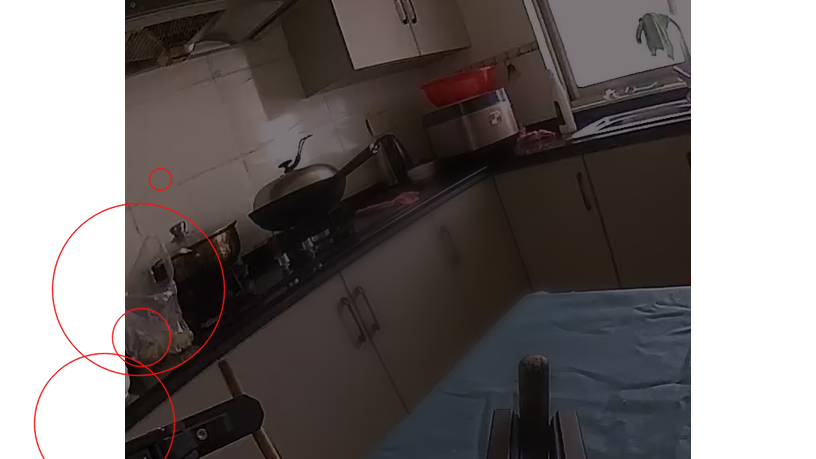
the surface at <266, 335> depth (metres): 1.11
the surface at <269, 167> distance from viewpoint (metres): 1.81
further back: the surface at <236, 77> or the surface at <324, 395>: surface at <236, 77>
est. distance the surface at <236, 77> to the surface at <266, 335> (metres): 1.05
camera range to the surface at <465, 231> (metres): 1.66
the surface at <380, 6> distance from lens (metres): 1.87
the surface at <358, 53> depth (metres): 1.76
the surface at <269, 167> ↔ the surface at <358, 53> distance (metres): 0.51
